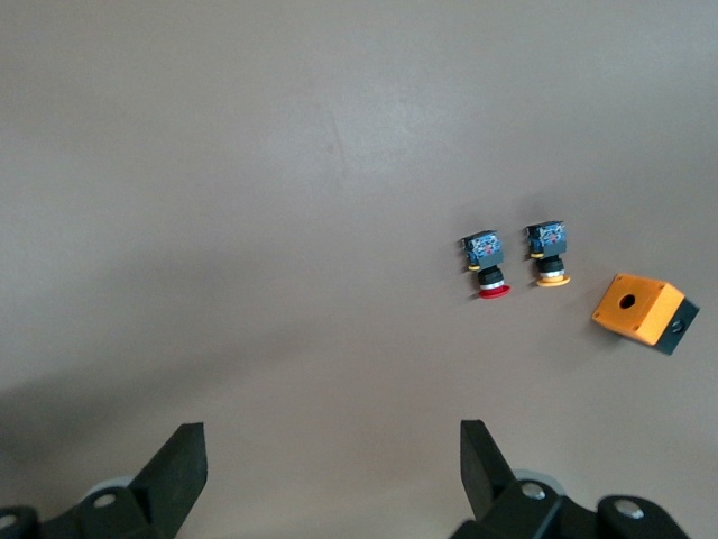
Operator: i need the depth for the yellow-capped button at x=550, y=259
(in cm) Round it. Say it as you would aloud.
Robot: fifty-three centimetres
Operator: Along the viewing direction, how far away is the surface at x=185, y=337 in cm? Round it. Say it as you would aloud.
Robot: forty-seven centimetres
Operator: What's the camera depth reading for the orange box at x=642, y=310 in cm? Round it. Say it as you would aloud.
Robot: fifty-two centimetres
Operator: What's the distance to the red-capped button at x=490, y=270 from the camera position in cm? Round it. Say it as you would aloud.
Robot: fifty-one centimetres
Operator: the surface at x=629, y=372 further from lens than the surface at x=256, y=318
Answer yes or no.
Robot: yes
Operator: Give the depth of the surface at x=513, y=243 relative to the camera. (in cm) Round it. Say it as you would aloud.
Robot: fifty-four centimetres
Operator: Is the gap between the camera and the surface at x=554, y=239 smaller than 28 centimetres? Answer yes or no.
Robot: no
